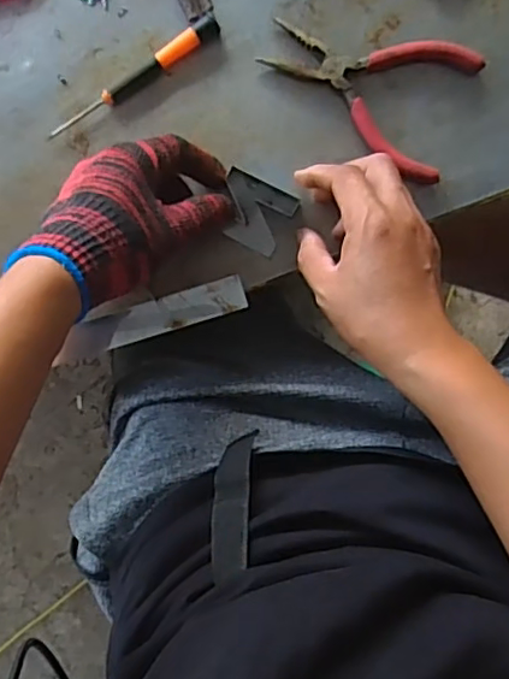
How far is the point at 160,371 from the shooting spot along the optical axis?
522 mm

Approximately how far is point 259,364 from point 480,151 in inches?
8.91

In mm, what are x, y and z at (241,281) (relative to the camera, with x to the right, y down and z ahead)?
(-10, -43, 497)

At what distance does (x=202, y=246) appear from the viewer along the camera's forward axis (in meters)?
0.505

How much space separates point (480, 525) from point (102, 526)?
0.251 metres

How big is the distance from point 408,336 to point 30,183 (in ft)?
0.968

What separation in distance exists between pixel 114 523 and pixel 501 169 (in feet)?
1.224

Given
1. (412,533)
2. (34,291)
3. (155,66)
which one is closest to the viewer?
(34,291)

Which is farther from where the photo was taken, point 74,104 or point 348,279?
point 74,104

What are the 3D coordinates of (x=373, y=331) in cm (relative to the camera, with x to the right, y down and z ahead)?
(7.3, -0.5, 41.3)

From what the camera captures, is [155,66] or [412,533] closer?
[412,533]

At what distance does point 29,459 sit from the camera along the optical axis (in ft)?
4.231

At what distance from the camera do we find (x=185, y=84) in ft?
1.590

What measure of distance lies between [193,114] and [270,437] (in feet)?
0.790

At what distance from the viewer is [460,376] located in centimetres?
39.5

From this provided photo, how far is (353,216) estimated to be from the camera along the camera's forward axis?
42.1 centimetres

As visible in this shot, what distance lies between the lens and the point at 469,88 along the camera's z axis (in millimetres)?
481

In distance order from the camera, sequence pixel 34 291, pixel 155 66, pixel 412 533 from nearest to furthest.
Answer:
1. pixel 34 291
2. pixel 412 533
3. pixel 155 66

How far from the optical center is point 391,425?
0.495m

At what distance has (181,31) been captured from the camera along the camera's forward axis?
1.548ft

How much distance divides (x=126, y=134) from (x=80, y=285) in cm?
16.7

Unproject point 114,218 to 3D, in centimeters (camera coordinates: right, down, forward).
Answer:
(-8.2, -7.1, 39.3)
